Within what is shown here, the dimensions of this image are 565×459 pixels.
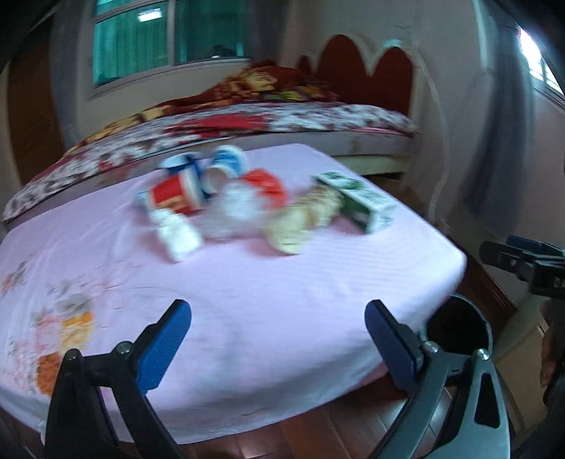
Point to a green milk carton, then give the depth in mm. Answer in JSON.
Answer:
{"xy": [360, 201], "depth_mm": 262}

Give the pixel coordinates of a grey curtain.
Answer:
(505, 106)

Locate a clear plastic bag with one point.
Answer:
(233, 212)

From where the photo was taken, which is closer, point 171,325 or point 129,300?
point 171,325

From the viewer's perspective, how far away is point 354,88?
107.8 cm

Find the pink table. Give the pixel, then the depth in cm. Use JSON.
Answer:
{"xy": [265, 282], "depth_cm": 21.8}

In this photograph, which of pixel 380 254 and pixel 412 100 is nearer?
pixel 380 254

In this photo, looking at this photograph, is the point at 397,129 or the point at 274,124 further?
the point at 397,129

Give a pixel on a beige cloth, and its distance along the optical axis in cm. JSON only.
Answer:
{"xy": [300, 219], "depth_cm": 24.4}

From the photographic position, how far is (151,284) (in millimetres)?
214

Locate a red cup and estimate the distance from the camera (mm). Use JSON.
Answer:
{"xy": [170, 196], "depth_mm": 281}

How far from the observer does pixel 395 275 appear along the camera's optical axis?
8.52 inches

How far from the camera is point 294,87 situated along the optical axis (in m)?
1.18

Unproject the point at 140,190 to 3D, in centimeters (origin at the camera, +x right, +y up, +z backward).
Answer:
(-30.2, 11.3, -40.5)

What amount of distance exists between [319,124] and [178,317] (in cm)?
73.3

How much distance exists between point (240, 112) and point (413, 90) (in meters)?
0.86

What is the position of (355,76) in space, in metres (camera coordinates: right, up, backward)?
(0.515, 1.061, -1.023)

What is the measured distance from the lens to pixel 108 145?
0.46 m

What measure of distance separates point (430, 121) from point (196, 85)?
5.941 feet

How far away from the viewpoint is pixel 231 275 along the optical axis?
226 mm

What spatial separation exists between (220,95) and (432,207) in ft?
5.05

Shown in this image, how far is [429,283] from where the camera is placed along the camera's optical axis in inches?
8.05

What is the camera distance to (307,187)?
37.7 cm
